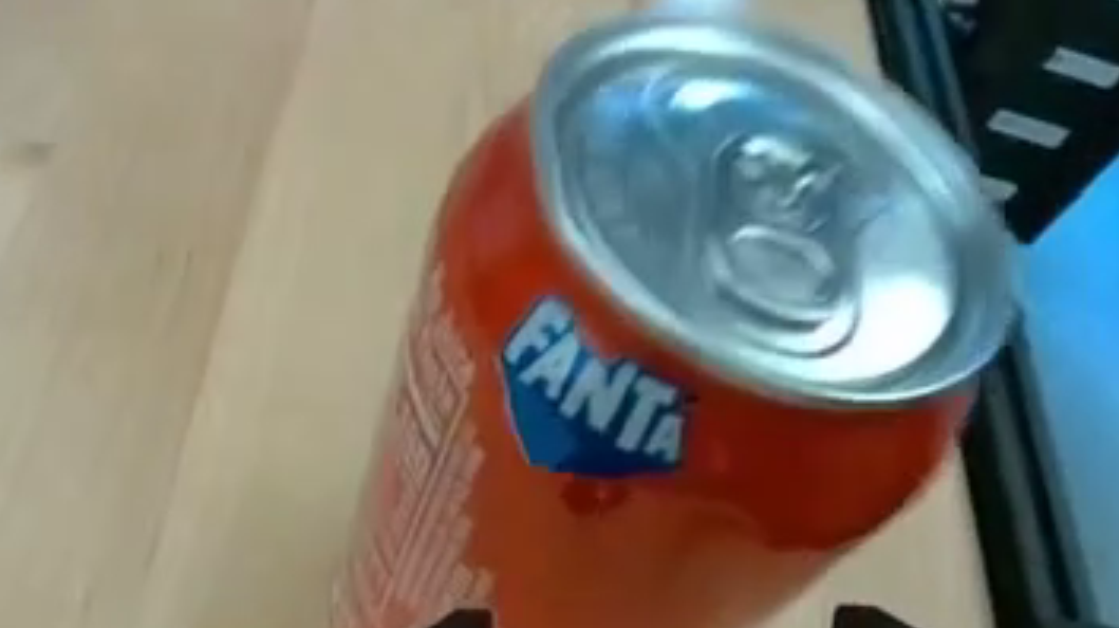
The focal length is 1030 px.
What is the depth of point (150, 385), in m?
0.212
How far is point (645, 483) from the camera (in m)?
0.100
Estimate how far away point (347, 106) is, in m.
0.271
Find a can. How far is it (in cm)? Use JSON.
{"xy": [714, 318], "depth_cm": 9.5}
